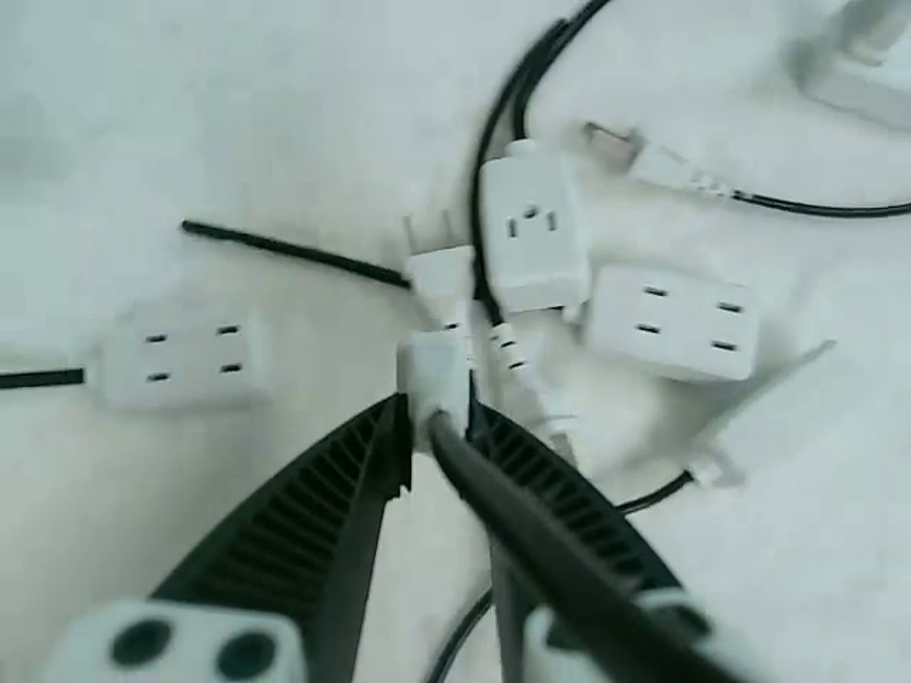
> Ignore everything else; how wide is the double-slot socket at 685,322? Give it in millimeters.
32 mm
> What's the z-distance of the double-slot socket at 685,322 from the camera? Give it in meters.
0.194 m
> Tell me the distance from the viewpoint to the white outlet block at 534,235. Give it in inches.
7.8 in
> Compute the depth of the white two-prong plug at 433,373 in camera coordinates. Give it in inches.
5.2 in
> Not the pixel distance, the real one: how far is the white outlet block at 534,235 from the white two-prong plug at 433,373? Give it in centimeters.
8.0 cm
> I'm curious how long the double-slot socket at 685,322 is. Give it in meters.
0.050 m
